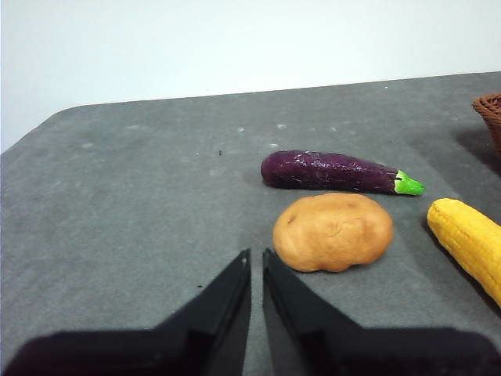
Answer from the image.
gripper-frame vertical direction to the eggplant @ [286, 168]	down
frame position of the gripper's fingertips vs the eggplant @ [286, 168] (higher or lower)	lower
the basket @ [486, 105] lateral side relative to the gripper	right
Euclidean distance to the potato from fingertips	144 millimeters
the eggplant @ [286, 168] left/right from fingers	right: 32 millimeters
